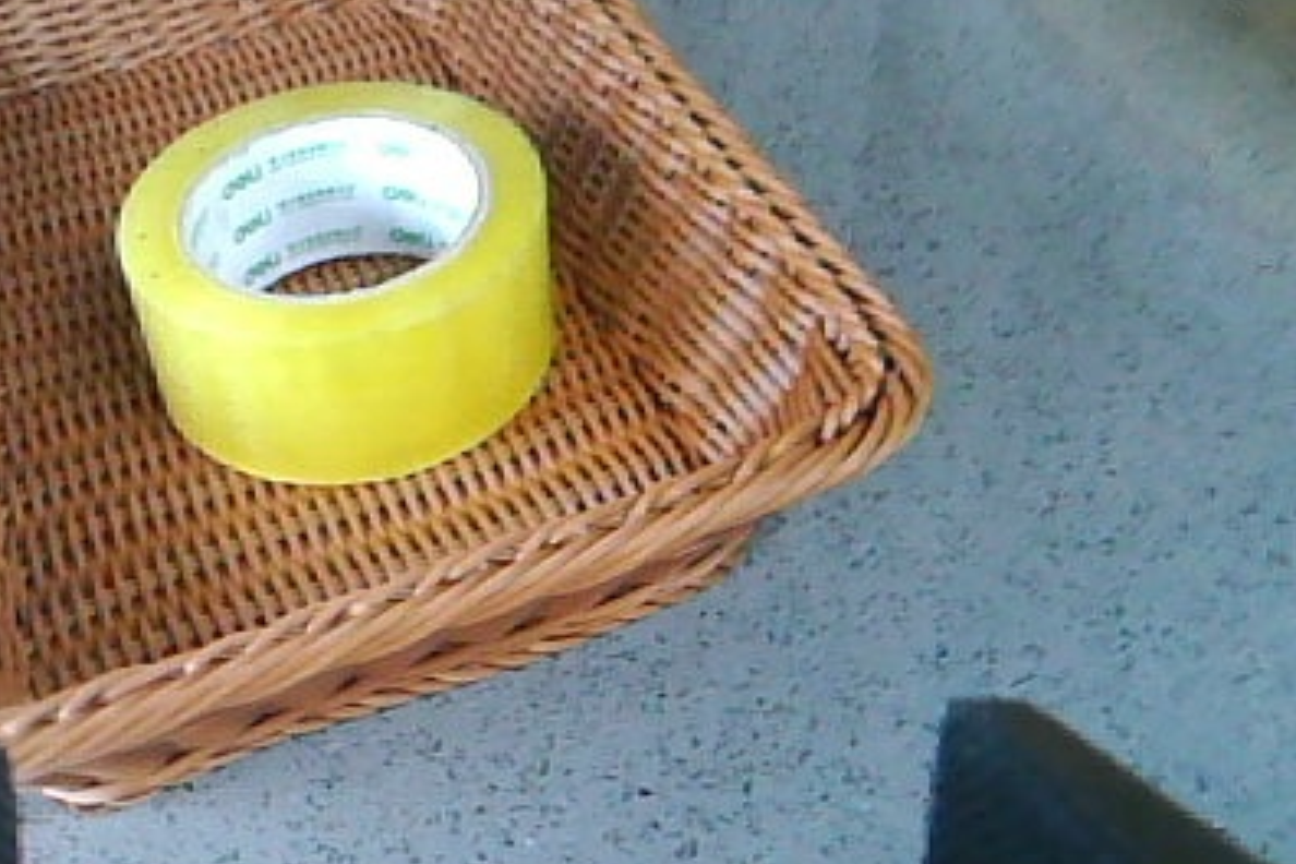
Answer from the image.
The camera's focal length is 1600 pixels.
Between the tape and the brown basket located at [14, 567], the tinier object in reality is the tape.
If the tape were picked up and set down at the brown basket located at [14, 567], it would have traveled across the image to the left.
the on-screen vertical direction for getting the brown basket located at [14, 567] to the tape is up
